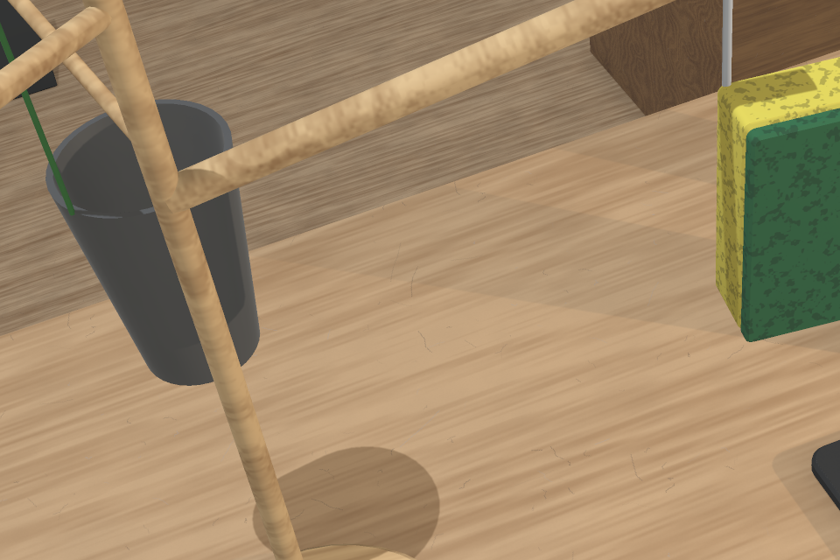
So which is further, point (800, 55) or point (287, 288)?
point (800, 55)
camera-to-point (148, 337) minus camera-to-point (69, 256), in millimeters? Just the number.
-1445
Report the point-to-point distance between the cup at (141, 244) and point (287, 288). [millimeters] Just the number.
290
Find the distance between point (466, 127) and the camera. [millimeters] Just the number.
2136
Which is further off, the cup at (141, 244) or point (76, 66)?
cup at (141, 244)
